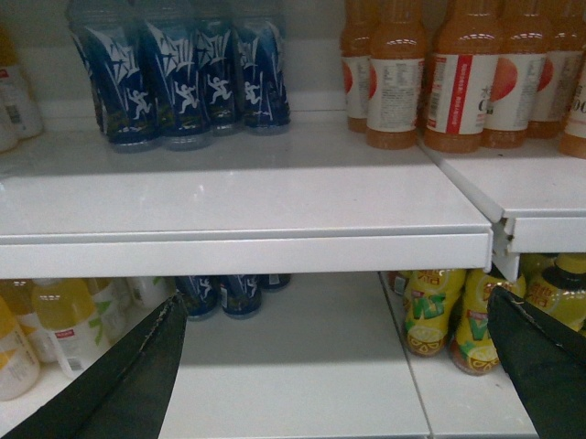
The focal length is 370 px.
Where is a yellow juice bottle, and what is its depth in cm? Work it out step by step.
Location: (397, 43)
Opposite edges: (371, 73), (421, 75)
Size in pixels = sqrt((421 - 371)^2 + (75 - 73)^2) = 50 px
Real size: about 5.6 cm
Depth = focal length * real size / size in pixels = 370 * 5.6 / 50 = 41.4 cm
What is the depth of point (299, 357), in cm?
55.6
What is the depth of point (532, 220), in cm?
28.3
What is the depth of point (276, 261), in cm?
30.1
